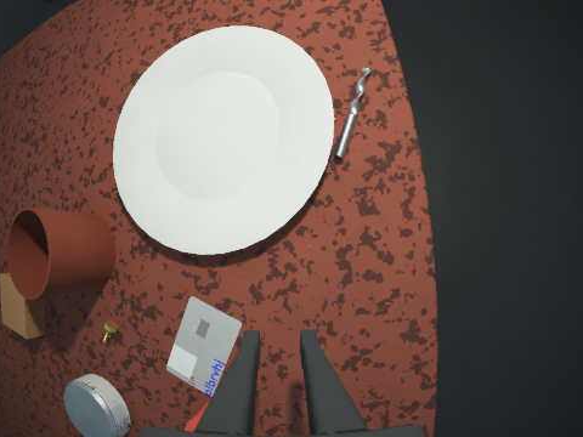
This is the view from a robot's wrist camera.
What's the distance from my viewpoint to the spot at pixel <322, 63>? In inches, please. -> 10.3 in
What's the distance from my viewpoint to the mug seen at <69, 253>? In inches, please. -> 8.9 in
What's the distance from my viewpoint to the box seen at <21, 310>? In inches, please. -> 10.9 in
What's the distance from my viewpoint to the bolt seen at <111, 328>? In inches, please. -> 10.7 in
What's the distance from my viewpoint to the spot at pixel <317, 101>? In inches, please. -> 9.6 in
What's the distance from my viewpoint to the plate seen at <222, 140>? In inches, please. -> 10.6 in
